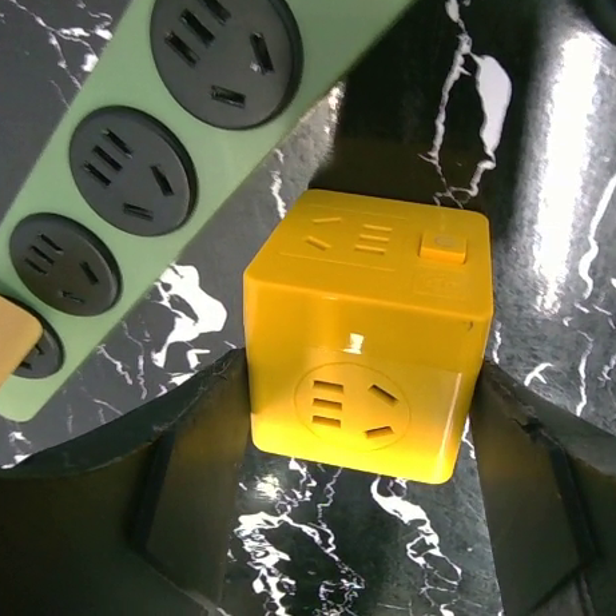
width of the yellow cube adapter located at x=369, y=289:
2.2 inches
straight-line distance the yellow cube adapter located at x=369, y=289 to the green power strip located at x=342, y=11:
2.4 inches
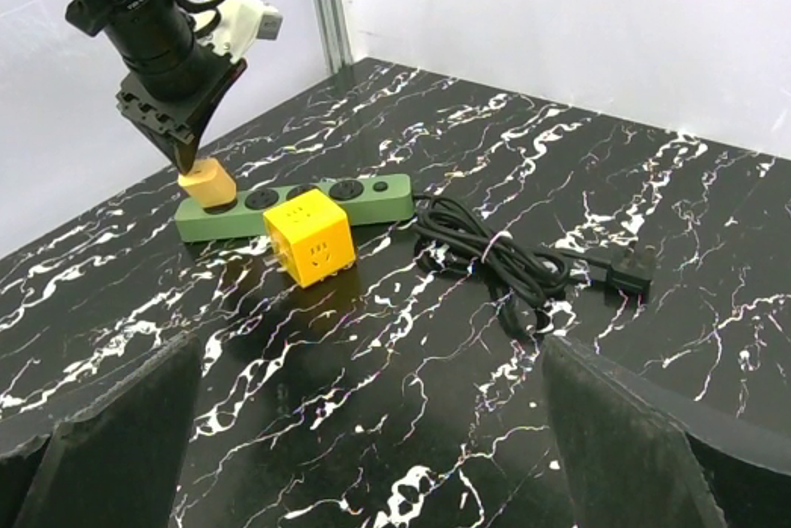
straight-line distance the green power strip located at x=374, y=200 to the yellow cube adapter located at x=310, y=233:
3.9 inches
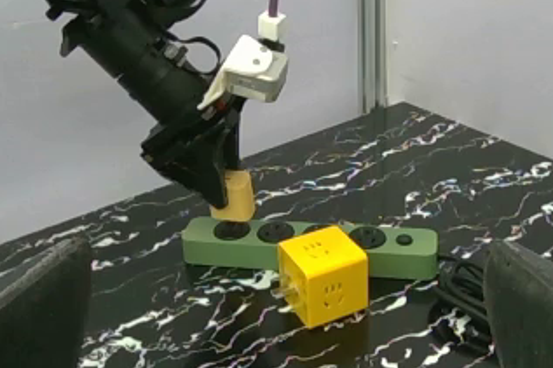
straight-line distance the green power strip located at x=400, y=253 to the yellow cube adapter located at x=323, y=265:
3.8 inches
